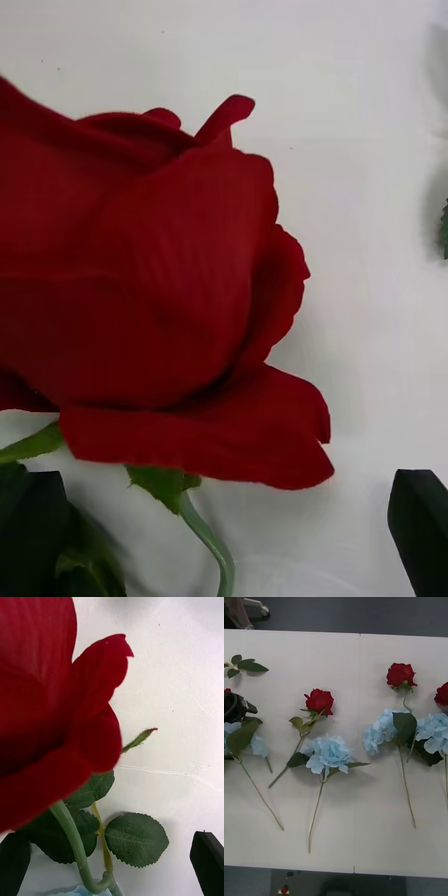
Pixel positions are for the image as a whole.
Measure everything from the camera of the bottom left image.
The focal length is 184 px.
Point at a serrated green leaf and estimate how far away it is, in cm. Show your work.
Pixel: (136, 839)
Endpoints: (120, 859), (151, 816)
Span in the image = sqrt((151 - 120)^2 + (859 - 816)^2) = 53 px
True span: about 3.5 cm
Distance = focal length * true span / span in the image = 184 * 3.5 / 53 = 12.2 cm
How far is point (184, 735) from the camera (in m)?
0.121
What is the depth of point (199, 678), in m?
0.114
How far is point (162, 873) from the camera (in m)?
0.148
